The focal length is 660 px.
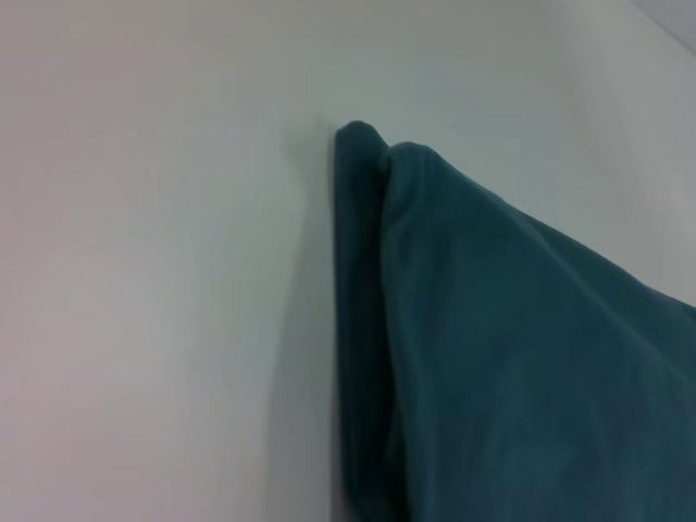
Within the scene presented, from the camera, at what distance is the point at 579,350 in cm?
34.7

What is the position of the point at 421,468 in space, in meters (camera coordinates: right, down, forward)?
(0.029, 0.074, 0.243)

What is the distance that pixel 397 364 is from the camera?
0.27 meters

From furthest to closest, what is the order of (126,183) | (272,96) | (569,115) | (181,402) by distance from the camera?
(569,115) → (272,96) → (126,183) → (181,402)

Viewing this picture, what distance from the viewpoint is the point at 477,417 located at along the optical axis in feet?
0.89

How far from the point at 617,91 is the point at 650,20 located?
1.361ft

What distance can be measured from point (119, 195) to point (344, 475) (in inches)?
4.91

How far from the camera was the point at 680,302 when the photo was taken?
461 mm

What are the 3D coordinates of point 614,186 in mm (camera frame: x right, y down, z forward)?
(214, -62, 524)

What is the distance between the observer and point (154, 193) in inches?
9.63

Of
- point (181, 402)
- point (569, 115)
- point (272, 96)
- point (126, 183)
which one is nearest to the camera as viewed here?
point (181, 402)

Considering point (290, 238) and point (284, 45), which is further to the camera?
point (284, 45)

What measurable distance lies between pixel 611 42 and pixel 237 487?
73.7 centimetres

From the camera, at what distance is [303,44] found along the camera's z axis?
14.42 inches

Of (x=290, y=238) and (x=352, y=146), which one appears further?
(x=352, y=146)

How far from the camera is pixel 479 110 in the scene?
0.45m

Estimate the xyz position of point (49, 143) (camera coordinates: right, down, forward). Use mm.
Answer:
(-100, -42, 229)

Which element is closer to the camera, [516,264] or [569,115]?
[516,264]

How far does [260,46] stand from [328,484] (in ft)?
0.73

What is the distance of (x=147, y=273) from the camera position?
0.22m

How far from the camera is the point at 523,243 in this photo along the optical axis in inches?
14.69

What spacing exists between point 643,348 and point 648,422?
0.06m

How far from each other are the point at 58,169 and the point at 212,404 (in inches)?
3.74
